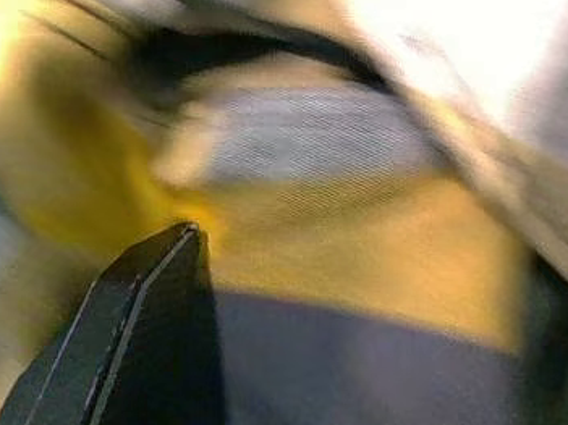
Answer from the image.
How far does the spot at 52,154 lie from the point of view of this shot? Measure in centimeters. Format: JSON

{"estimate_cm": 9.4}

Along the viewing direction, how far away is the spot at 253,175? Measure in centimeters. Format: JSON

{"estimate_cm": 11.0}

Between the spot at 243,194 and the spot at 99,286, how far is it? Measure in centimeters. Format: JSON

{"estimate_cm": 3.1}

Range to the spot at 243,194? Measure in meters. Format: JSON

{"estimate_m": 0.109}

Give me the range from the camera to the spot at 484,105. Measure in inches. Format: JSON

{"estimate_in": 3.9}

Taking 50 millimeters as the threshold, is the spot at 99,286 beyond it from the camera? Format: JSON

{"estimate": true}

